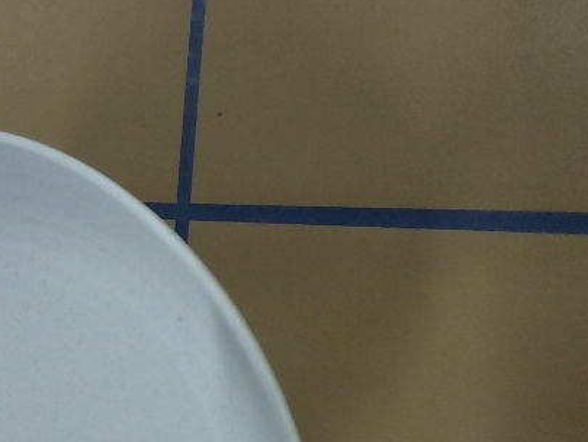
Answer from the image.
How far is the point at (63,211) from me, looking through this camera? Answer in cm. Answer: The point at (63,211) sits about 18.4 centimetres away.
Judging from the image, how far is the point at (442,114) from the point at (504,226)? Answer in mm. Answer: 63 millimetres or so.
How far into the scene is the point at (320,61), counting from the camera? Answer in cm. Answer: Looks like 36.7 centimetres.
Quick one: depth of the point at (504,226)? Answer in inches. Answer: Close to 12.7 inches.
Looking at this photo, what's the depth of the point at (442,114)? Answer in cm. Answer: About 33.8 centimetres from the camera.
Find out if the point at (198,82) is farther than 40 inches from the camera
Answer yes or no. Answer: No
